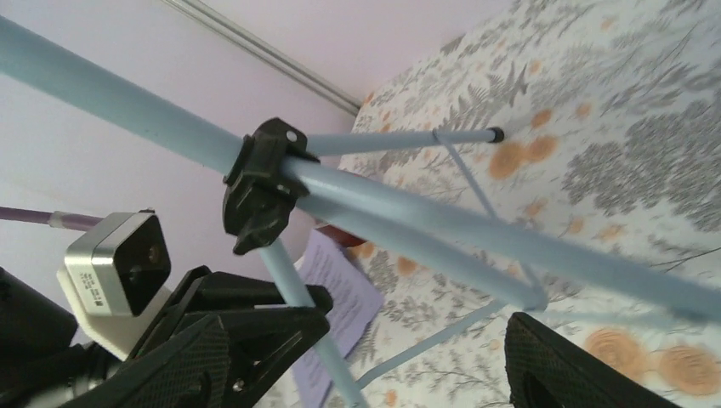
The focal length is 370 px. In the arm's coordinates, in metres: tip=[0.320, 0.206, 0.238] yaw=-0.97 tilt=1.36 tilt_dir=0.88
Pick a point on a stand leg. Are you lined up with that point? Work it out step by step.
Stand leg: at (292, 286)
Where the gripper would land if lowered vertically: below the image
Offset right in the image ≈ -0.084 m
Offset up in the image ≈ 0.062 m
Image right, in the arm's axes = (cos(yaw), sin(yaw)) = (cos(-0.97), sin(-0.97)) = (0.565, -0.825)
Image up, in the arm's axes = (-sin(yaw), cos(yaw)) = (0.825, 0.565)
Move = offset right × image right + offset up × image up = -0.084 × (0.565, -0.825) + 0.062 × (0.825, 0.565) = (0.004, 0.104) m
Target = tip + move = (0.320, 0.206) + (0.004, 0.104) = (0.324, 0.310) m
Distance to move = √(0.004² + 0.104²) = 0.104 m
Lined up (within 0.02 m)? 0.104 ≥ 0.02, so no
